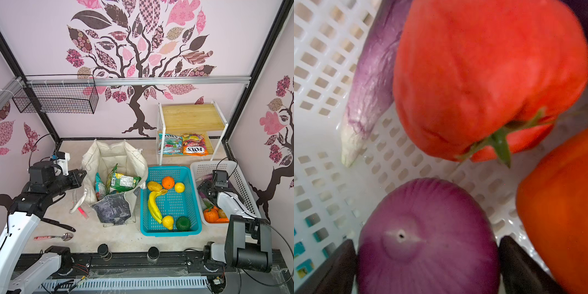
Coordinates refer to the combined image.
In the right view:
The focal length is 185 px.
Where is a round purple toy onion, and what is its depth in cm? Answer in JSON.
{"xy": [428, 267], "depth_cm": 7.2}
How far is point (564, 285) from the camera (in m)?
0.063
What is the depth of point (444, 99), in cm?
6.2
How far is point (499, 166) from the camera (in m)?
0.122
